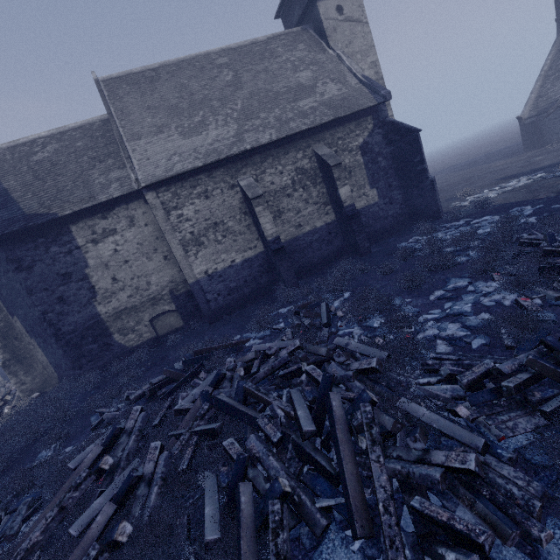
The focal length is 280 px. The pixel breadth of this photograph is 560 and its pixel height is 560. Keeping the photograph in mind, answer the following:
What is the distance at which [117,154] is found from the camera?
13383 mm

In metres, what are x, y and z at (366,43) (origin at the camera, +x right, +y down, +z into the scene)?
(5.21, -14.32, 16.94)

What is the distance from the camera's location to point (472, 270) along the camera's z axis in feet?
27.0

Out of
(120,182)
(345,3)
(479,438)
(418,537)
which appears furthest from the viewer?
(345,3)

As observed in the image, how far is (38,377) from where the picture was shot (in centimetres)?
1401

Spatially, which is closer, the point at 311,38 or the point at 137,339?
the point at 137,339

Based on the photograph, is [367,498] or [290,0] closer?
[367,498]

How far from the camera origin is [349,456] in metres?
3.89

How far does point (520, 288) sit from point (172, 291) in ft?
42.9

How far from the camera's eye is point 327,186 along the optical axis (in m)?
14.6

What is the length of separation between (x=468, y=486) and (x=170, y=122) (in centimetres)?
1630

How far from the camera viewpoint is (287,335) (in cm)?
830

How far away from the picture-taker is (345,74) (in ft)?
51.5

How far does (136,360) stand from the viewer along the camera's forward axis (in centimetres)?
1271

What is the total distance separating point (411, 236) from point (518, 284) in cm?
856

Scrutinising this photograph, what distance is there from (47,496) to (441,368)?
8.21 meters

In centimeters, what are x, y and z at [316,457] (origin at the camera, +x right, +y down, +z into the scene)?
(54, 265, 420)

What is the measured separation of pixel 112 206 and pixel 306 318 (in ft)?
33.4

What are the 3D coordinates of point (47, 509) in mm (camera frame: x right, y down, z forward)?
(-4382, 4332, 5281)

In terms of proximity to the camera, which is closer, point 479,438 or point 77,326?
point 479,438

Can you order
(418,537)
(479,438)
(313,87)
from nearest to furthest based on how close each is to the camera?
(418,537), (479,438), (313,87)

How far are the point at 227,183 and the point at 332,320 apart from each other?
8.50 metres

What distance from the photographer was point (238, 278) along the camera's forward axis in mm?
13930
